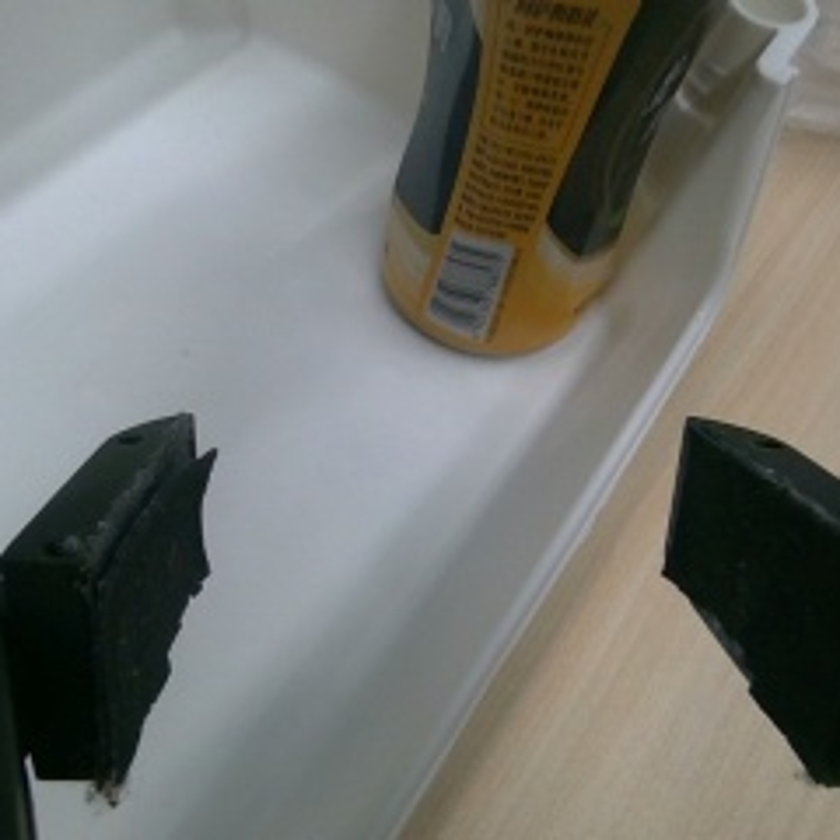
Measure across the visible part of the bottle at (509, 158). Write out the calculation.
Real size ~ 5.0 cm
Opposite edges: (409, 136), (631, 185)
Size in pixels = sqrt((631 - 409)**2 + (185 - 136)**2) = 227 px
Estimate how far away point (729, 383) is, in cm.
21.3
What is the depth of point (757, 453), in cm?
8.7
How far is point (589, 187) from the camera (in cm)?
15.8
